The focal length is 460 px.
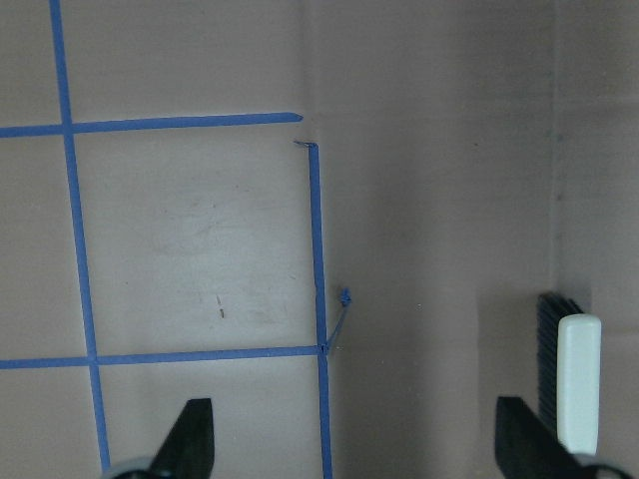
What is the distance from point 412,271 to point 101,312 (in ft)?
1.065

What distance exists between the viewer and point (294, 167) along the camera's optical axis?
46.2 centimetres

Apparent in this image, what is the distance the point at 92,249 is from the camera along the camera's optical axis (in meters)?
0.471

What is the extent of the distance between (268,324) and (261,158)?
171 mm

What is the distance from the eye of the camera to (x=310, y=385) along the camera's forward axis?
1.608 ft

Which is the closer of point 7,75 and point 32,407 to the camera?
point 7,75

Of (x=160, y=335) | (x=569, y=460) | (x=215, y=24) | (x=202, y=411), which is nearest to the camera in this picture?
(x=569, y=460)

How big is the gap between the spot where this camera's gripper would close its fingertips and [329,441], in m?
0.373

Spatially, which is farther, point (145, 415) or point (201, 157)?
point (145, 415)

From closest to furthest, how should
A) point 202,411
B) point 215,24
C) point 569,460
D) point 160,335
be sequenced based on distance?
point 569,460, point 202,411, point 215,24, point 160,335

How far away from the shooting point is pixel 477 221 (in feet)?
1.540

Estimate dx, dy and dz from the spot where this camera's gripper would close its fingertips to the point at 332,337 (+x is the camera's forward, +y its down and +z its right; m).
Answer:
(0.320, 0.043, -0.001)

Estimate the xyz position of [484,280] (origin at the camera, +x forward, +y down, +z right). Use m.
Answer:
(0.477, 0.041, 0.167)

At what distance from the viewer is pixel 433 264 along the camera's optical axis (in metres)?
0.475

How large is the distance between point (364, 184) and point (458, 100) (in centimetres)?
12.2

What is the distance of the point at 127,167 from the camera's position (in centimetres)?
46.1

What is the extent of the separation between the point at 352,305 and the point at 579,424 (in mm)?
241

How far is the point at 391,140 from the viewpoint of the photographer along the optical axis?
459 millimetres

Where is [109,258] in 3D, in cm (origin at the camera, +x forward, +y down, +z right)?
(47.3, 1.8, -21.7)

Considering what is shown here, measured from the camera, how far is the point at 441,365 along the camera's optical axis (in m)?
0.488

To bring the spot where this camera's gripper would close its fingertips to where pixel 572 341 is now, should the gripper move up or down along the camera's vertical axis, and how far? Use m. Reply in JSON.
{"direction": "down", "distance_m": 0.035}

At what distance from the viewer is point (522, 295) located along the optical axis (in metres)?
0.479

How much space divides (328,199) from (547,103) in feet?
0.769

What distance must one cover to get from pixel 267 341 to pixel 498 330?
0.795 ft

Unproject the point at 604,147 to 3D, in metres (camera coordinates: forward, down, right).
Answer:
(0.460, -0.094, 0.281)

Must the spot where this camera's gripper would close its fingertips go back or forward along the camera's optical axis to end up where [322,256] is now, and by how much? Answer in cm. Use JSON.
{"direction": "forward", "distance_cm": 31.3}
